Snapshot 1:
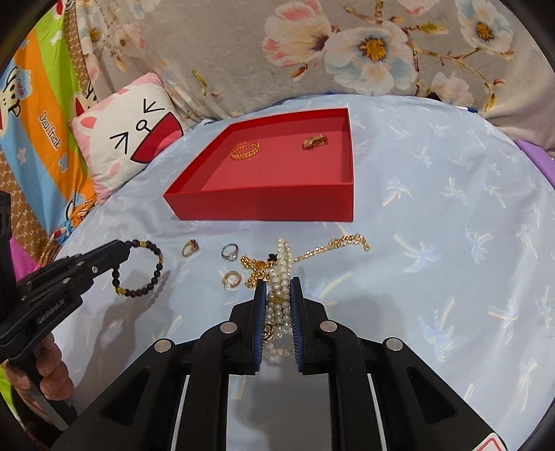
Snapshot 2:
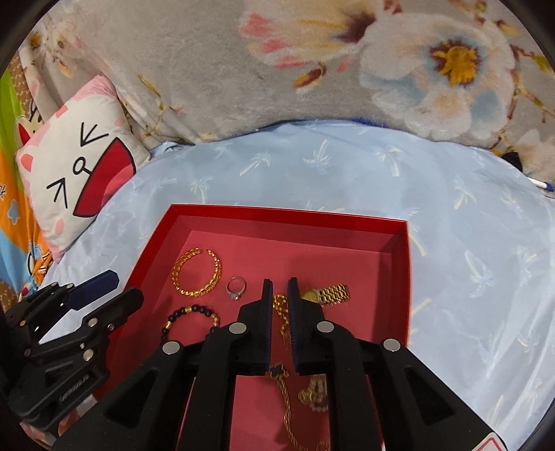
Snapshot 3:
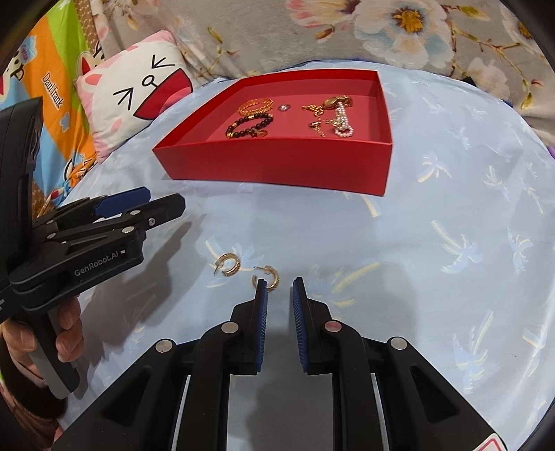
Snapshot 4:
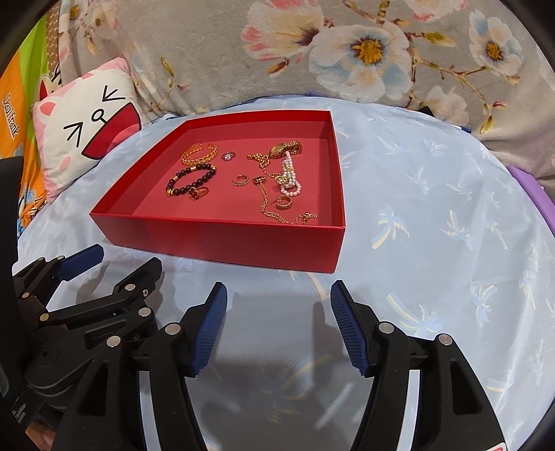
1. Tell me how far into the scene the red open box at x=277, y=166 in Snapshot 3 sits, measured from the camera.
171 mm
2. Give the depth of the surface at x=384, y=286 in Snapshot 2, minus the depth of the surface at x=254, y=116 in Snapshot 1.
-343 mm
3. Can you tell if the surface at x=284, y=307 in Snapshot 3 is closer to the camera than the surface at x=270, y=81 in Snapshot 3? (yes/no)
Yes
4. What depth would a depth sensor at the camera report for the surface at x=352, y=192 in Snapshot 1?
186 mm
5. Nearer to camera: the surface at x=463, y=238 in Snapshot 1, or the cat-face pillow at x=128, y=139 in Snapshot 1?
The surface at x=463, y=238 in Snapshot 1
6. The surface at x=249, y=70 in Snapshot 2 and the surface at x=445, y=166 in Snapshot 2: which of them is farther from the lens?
The surface at x=249, y=70 in Snapshot 2
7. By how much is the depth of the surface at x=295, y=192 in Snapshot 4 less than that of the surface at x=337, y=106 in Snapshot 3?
42 mm
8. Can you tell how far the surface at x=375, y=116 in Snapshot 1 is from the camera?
341 mm
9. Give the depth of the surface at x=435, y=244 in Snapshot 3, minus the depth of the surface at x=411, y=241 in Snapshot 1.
-58 mm
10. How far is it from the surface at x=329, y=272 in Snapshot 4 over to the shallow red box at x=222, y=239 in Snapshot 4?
81 mm
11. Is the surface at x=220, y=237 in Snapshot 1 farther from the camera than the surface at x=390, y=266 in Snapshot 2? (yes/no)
Yes
